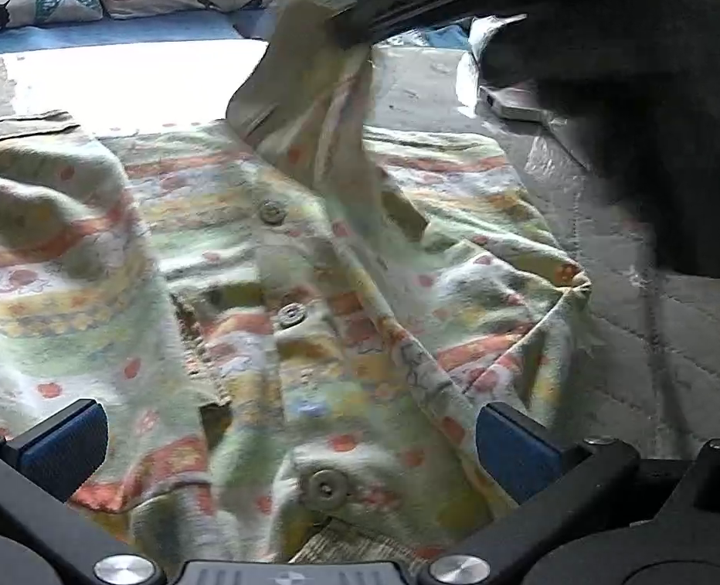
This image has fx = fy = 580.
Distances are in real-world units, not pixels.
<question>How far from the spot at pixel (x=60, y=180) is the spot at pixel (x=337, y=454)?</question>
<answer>Estimated: 19.4 centimetres.</answer>
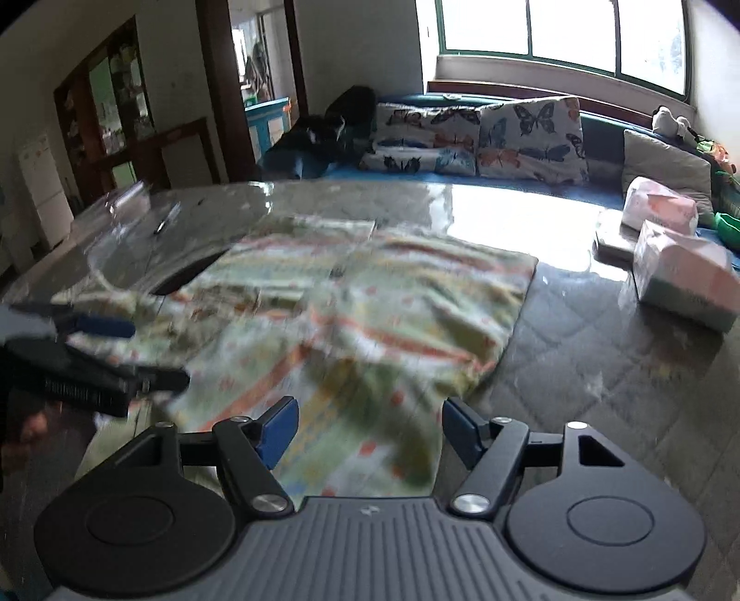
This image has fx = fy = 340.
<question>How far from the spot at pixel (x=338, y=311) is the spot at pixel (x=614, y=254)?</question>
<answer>Estimated: 31.0 centimetres.</answer>
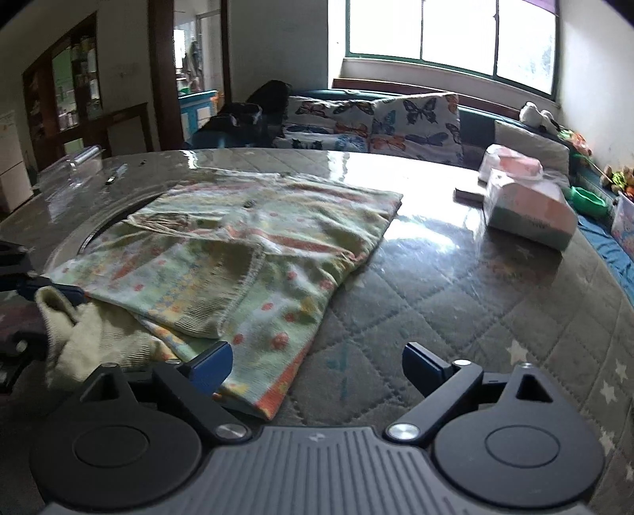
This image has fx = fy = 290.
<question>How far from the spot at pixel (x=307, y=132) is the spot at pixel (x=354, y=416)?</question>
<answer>Estimated: 181.2 centimetres.</answer>
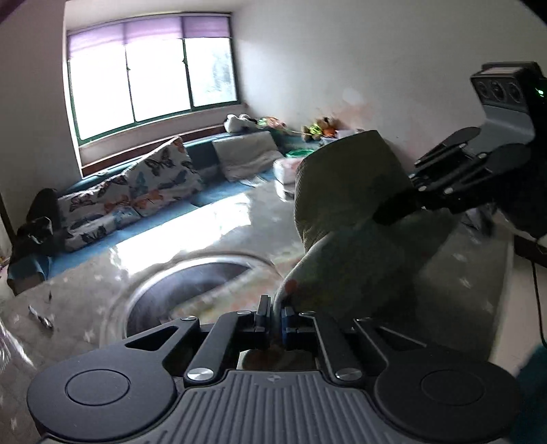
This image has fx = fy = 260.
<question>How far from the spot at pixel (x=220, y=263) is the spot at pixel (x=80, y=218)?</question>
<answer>Estimated: 161.2 centimetres.</answer>
